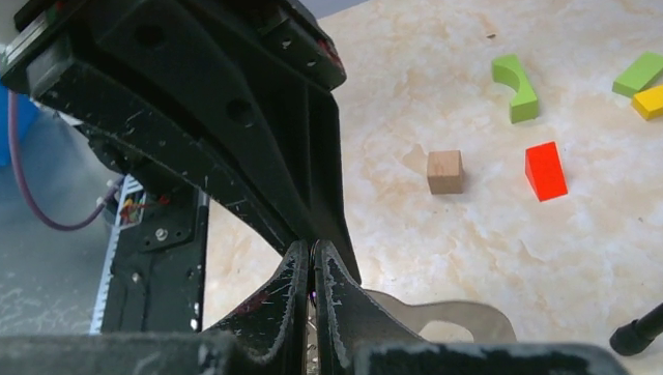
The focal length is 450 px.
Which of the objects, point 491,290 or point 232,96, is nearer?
point 232,96

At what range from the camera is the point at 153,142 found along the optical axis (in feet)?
0.442

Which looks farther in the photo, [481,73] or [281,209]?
[481,73]

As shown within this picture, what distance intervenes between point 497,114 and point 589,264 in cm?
18.3

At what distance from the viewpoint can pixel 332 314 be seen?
85mm

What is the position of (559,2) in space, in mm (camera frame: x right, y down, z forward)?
(277, -224, 541)

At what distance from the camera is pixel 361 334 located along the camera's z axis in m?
0.076

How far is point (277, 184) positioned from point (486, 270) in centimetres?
28.4

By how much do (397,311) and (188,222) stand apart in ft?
0.857

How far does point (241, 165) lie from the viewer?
143mm

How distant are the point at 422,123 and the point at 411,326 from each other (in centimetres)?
22.7

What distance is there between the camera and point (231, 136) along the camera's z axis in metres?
0.136

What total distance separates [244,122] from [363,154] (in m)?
0.370

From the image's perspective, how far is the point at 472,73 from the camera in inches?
20.34

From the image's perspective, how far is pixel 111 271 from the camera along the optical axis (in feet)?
1.653

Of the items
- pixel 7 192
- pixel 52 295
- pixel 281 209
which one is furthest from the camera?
pixel 7 192

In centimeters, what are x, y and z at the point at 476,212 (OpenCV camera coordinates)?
(13.3, 2.3, 41.2)

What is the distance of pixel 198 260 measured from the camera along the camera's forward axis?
1.574ft

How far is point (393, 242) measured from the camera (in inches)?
16.59

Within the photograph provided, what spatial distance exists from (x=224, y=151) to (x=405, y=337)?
0.088m

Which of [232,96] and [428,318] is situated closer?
[232,96]

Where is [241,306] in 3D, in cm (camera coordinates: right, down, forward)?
(-1.8, 2.4, 9.1)

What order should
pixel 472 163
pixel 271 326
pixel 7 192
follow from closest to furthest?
pixel 271 326 → pixel 472 163 → pixel 7 192
